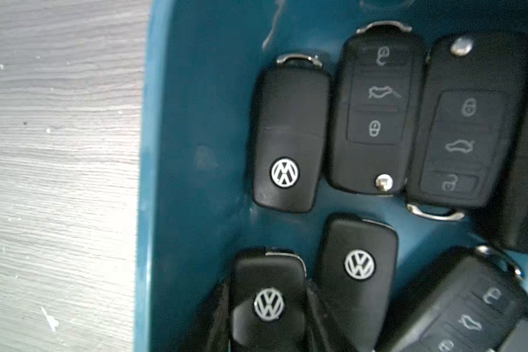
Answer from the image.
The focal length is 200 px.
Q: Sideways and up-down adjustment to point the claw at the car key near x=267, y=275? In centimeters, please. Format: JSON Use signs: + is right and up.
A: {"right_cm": -0.3, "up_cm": 1.9}
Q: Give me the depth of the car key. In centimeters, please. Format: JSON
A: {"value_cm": 7.9}
